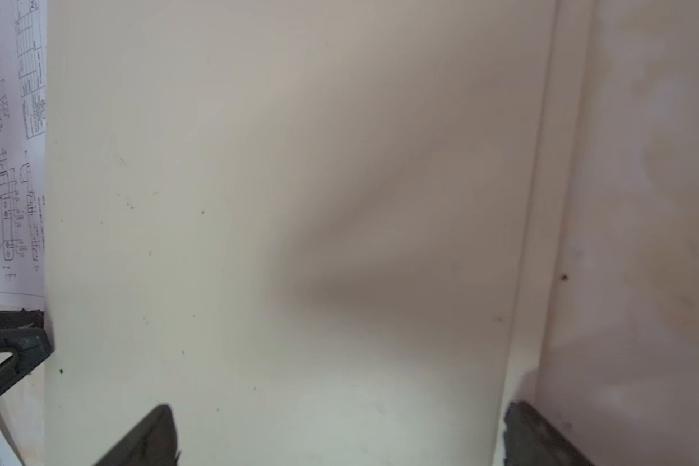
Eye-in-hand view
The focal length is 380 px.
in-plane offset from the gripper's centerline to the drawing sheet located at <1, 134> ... Left by 250mm, up by 8mm.
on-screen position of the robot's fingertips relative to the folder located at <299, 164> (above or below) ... Below.
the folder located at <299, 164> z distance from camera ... 121mm.
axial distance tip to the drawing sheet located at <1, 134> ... 218mm.
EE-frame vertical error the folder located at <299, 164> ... Up by 45mm.
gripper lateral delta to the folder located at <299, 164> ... Left by 11mm.
